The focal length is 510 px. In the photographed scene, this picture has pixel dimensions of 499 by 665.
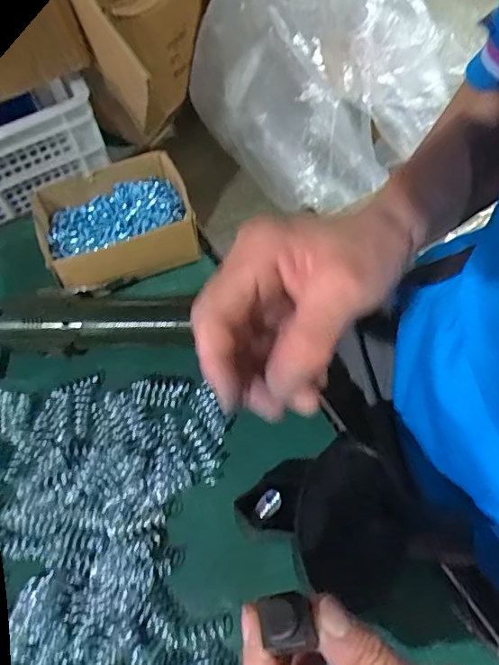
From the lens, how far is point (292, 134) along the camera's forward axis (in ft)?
3.36

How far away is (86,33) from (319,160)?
1.553ft

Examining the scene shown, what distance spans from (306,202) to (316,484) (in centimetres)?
79.2

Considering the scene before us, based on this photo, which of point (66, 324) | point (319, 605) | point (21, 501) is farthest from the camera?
point (66, 324)

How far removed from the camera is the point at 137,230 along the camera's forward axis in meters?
0.45

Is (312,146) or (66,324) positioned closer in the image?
(66,324)

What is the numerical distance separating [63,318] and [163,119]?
128.9 centimetres

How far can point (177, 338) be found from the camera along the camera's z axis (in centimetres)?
40.6

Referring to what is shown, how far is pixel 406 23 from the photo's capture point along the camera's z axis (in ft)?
3.02

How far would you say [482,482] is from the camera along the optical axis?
0.32 m

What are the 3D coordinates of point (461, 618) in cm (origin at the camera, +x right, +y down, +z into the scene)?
(12.8, 17.2, 30.5)

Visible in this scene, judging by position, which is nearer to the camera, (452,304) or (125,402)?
(452,304)

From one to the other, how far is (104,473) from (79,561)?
58 millimetres

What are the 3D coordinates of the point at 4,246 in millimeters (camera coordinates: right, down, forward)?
(-232, -82, 482)

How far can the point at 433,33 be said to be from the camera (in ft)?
3.06

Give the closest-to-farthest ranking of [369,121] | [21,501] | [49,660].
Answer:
1. [49,660]
2. [21,501]
3. [369,121]

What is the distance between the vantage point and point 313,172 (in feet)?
3.28

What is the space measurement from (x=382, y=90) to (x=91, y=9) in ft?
1.87

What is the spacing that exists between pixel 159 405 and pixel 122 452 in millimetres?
45

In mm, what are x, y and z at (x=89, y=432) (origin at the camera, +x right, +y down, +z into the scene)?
(-120, 74, 379)

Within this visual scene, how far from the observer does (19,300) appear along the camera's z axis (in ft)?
1.32

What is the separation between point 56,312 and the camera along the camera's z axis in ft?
1.31

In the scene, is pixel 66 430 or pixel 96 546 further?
pixel 66 430
